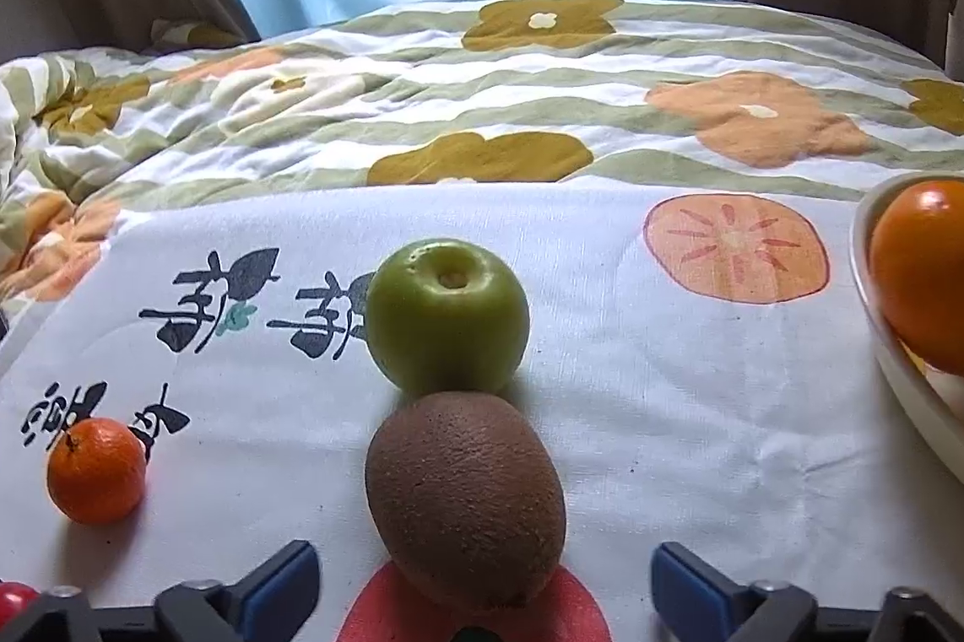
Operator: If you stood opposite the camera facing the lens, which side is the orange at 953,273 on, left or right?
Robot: Left
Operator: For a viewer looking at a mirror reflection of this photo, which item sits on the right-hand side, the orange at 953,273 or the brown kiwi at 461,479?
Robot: The brown kiwi
